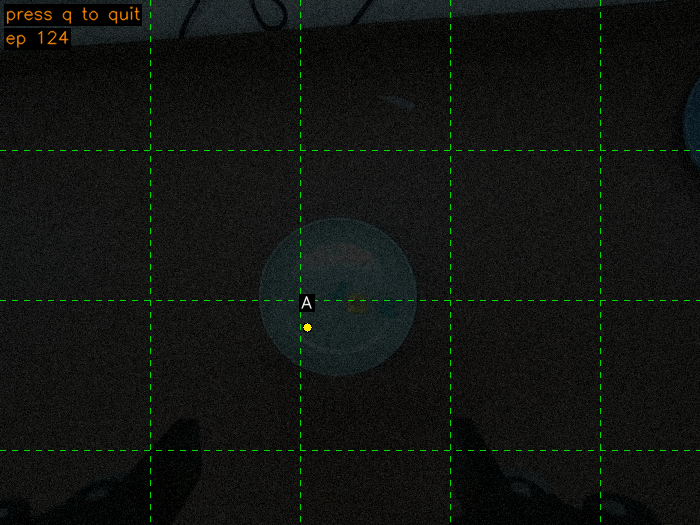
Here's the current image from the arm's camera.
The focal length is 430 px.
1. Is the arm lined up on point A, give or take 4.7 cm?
No.
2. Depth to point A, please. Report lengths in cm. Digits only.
54.5
